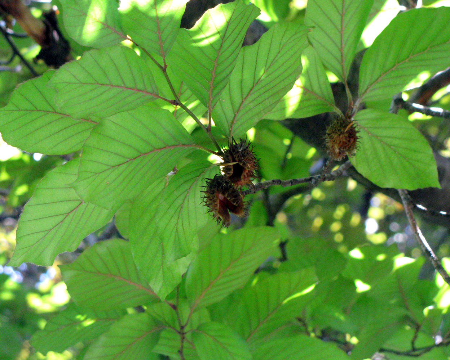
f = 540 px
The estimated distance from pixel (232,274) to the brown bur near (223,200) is 0.080 metres.
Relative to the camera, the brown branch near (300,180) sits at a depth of 0.274 metres.
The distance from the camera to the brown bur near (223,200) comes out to 0.227 metres.
